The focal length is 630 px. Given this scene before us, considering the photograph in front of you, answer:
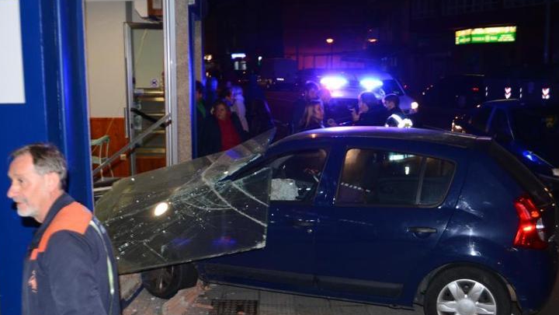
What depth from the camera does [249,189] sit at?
216 inches

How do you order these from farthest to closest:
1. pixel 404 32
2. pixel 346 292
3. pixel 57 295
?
pixel 404 32 → pixel 346 292 → pixel 57 295

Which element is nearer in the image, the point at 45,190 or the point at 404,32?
the point at 45,190

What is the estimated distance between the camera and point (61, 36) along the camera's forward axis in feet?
14.8

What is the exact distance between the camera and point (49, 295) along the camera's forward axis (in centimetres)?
261

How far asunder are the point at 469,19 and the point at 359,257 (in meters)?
44.0

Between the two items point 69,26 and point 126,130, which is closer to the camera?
point 69,26

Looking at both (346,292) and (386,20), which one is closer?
(346,292)

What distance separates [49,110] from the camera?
14.5 ft

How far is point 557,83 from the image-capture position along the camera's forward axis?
28.1 metres

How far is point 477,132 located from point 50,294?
1018 cm

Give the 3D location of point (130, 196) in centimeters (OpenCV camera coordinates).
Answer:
(-142, 37, 594)

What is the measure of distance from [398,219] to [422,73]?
166 ft

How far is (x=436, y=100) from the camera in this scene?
112 ft

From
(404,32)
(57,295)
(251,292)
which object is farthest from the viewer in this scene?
(404,32)

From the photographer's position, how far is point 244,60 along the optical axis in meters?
44.9

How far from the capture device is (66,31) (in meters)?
4.59

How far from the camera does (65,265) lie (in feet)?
8.37

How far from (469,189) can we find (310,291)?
166cm

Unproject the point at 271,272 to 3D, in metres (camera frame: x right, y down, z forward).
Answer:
(-0.07, 1.04, 5.67)

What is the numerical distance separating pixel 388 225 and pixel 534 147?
6024mm

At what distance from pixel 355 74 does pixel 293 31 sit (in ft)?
148

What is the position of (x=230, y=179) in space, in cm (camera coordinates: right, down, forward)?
(-45, 20, 575)
